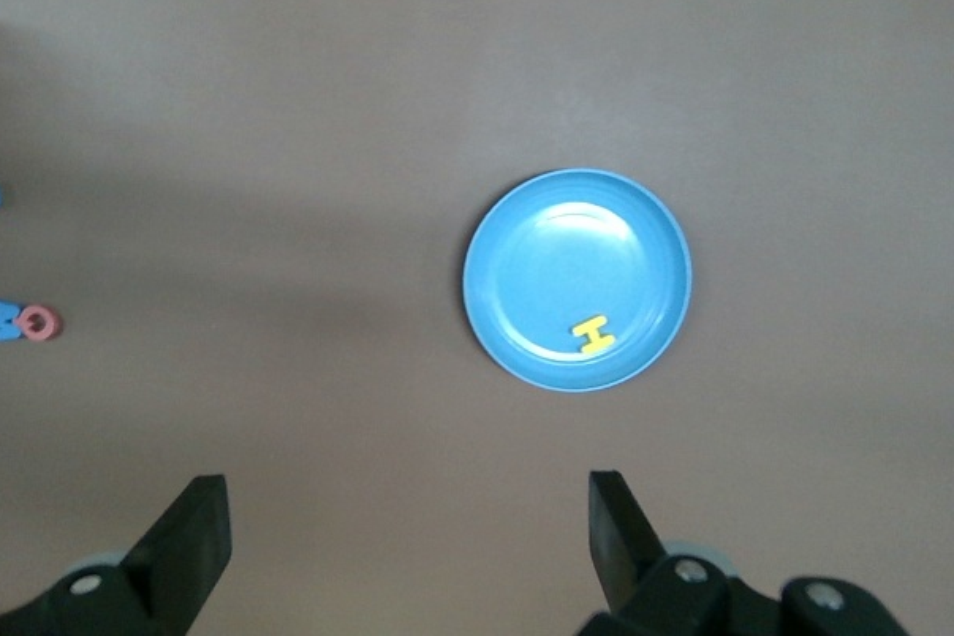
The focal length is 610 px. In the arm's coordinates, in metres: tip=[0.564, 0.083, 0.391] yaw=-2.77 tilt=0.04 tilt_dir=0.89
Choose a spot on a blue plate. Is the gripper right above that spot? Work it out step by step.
Blue plate: at (576, 280)
Spot straight below the gripper: (450, 265)
Gap right in the picture ≈ 0.113 m
Gap up in the picture ≈ -0.014 m
Picture right, in the arm's axes = (cos(yaw), sin(yaw)) = (cos(-2.77), sin(-2.77)) = (-0.932, -0.363)
Picture up, in the arm's axes = (-sin(yaw), cos(yaw)) = (0.363, -0.932)
Move = gap right × picture right + gap up × picture up = 0.113 × (-0.932, -0.363) + (-0.014) × (0.363, -0.932) = (-0.110, -0.028) m
Goal = tip + move = (0.564, 0.083) + (-0.110, -0.028) = (0.454, 0.055) m
Distance to move = √((-0.110)² + (-0.028)²) = 0.114 m
Lined up (within 0.02 m)? 0.114 ≥ 0.02, so no
